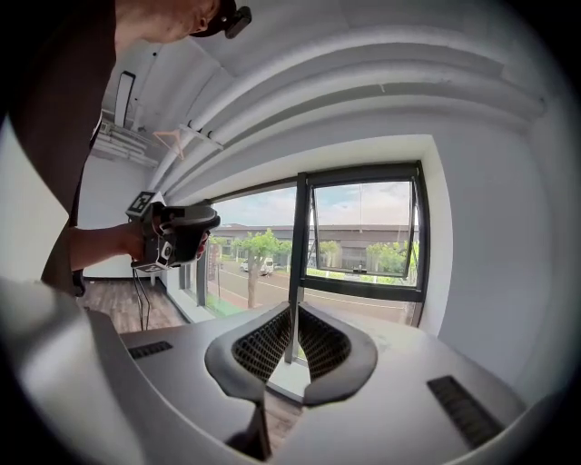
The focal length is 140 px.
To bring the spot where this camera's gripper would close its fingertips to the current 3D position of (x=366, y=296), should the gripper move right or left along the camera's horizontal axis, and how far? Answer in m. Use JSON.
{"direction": "right", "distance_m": 0.482}

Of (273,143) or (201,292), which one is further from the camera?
(201,292)

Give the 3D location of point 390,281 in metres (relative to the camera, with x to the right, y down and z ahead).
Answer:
(0.683, 0.333, 0.813)

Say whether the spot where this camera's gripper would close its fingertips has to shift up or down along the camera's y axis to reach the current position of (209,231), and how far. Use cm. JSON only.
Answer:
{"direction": "up", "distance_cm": 5.9}

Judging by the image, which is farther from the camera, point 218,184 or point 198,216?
point 218,184

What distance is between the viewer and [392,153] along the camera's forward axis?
2.208ft

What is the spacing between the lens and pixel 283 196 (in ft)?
4.00

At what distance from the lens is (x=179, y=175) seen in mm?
1397

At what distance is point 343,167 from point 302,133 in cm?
38.7

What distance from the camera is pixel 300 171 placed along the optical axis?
1.05 metres

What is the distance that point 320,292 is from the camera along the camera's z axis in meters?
0.99

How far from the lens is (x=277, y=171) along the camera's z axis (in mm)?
1057

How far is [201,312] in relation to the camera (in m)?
1.55

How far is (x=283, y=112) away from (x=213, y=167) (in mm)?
1068

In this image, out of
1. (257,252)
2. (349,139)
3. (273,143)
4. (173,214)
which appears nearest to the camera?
(173,214)

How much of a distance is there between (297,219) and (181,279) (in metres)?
2.59

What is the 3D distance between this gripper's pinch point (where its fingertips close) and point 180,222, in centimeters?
21.3

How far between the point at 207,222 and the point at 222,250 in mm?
1571

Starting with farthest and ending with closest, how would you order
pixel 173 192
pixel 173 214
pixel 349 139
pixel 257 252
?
pixel 173 192
pixel 257 252
pixel 349 139
pixel 173 214

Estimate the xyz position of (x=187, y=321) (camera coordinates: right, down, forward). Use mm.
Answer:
(-1386, 1136, 1350)

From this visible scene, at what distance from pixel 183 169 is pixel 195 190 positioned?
31.6cm

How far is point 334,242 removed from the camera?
101.9 centimetres

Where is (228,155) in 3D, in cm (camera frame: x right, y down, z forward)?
(-63.7, -77.3, 116.3)

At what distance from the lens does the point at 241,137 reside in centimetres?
92.4

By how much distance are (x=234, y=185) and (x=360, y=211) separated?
1.26m

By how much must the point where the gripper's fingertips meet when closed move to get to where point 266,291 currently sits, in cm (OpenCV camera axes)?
(-24.2, 47.4, 110.2)
